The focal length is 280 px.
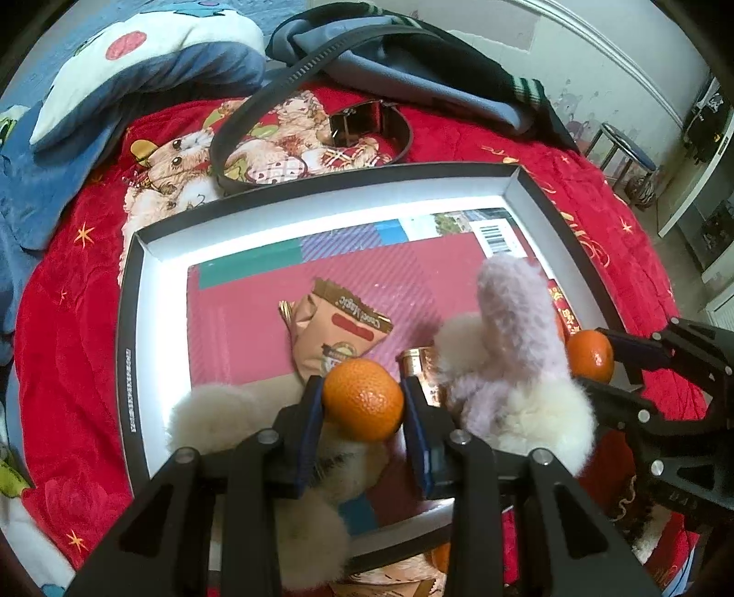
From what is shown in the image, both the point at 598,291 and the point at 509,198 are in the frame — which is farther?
the point at 509,198

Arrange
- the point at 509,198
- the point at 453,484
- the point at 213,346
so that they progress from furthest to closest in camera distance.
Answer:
the point at 509,198, the point at 213,346, the point at 453,484

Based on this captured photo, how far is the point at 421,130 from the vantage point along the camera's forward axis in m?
0.261

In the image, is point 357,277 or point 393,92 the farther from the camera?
point 393,92

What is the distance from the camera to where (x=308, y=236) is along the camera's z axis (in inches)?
7.23

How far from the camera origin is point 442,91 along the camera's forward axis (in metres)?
0.251

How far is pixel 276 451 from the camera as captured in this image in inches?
2.71

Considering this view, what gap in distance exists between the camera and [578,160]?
291 millimetres

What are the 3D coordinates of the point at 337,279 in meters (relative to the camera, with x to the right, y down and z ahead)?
(-0.015, -0.017, 0.170)

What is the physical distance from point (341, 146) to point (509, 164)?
15.6 cm

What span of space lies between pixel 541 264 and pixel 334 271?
159 millimetres

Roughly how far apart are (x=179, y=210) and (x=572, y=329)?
0.335 metres

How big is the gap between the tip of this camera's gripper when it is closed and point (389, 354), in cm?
2.8

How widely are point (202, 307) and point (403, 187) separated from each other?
161 mm

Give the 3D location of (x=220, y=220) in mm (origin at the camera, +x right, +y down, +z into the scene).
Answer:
(-97, -60, 170)

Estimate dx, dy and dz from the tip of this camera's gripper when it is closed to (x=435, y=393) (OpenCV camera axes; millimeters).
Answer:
(36, 8, 2)

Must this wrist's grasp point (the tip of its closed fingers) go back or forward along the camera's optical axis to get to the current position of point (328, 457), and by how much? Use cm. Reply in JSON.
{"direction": "back", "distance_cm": 2.5}

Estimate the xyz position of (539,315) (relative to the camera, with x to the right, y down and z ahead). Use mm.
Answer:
(65, 3, 89)

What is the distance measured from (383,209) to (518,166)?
13.2 centimetres

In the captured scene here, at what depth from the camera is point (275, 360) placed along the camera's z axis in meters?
0.147

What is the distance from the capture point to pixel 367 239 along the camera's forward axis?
0.607 ft

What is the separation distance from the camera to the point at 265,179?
0.217 metres

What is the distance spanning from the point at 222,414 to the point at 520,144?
0.404m

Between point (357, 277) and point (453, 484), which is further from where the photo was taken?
point (357, 277)

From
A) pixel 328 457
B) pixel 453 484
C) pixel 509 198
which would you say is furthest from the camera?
pixel 509 198

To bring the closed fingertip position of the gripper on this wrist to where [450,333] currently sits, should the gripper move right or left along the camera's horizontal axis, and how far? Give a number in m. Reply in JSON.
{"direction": "right", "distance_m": 0.043}

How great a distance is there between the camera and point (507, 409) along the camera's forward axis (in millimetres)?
92
